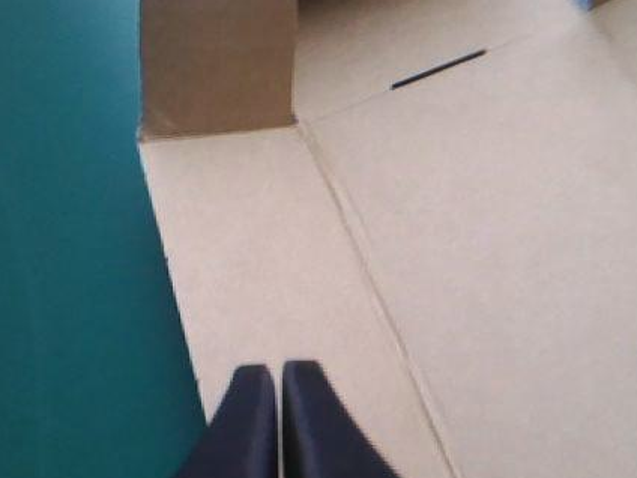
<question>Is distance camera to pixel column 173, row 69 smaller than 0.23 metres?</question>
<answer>No</answer>
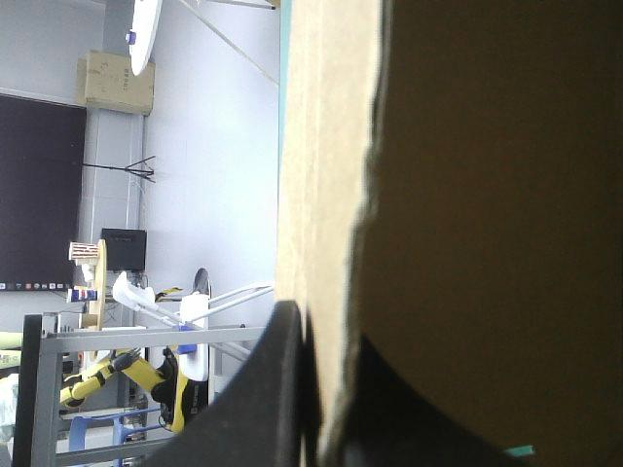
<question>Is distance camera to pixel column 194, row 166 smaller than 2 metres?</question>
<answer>No</answer>
